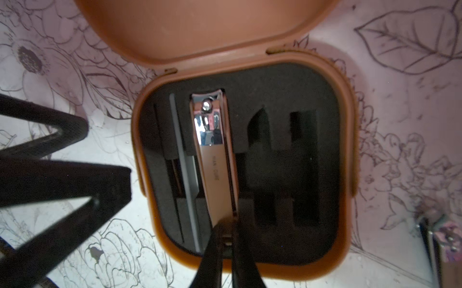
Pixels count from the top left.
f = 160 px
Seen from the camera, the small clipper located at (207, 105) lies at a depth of 8 centimeters.
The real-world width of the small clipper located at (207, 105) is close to 2 centimeters.
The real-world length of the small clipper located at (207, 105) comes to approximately 7 centimeters.
